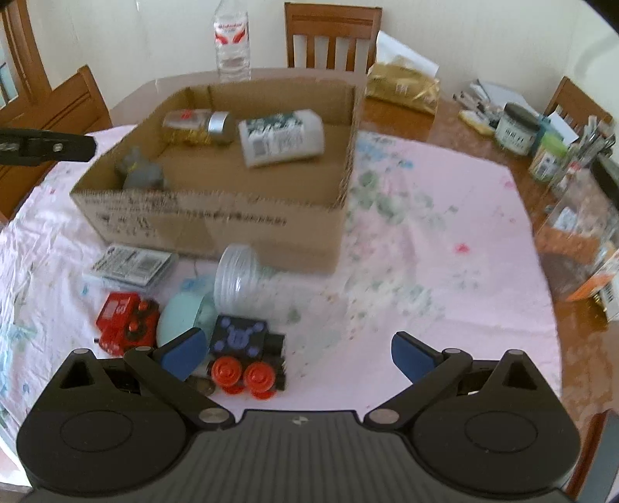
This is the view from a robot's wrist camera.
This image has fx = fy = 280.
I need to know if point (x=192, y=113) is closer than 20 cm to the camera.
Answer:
no
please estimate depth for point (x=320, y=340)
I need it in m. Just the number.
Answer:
0.209
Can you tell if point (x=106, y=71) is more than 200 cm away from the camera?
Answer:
no
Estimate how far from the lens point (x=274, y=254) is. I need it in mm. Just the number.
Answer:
219
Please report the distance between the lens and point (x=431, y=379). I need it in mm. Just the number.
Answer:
70
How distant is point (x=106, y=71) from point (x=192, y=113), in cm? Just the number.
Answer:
159.4
